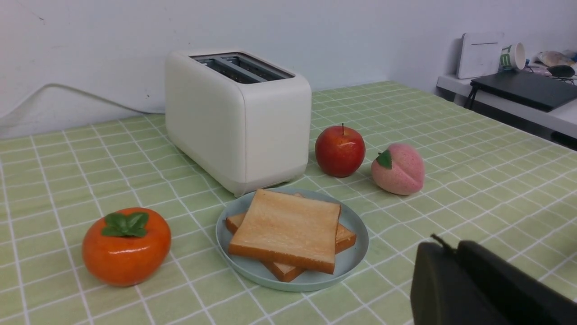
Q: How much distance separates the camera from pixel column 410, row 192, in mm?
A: approx. 605 mm
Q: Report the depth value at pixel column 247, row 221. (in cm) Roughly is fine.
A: approx. 47 cm
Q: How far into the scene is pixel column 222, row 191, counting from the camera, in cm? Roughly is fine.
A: approx. 59 cm
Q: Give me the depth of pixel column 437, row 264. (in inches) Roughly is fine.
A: approx. 4 in
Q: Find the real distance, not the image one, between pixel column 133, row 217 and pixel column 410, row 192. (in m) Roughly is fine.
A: approx. 0.39 m
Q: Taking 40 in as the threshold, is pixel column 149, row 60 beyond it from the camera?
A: no
